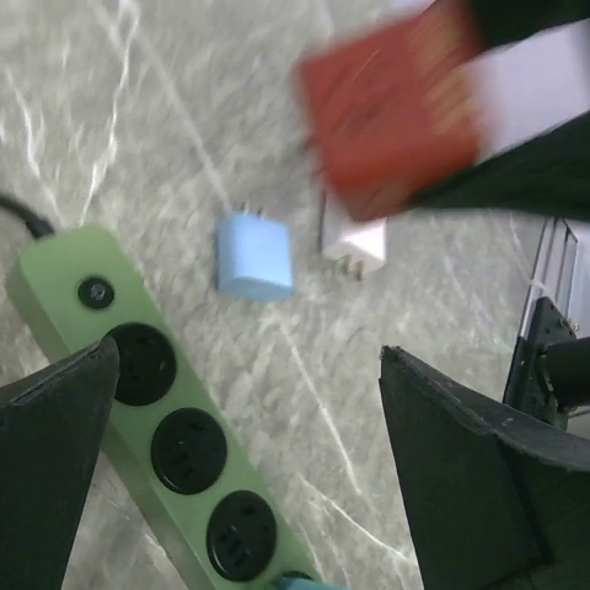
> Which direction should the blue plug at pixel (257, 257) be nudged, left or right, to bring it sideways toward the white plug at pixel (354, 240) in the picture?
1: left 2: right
2
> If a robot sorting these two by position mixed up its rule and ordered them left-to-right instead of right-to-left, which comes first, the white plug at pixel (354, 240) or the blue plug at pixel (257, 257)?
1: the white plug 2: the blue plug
2
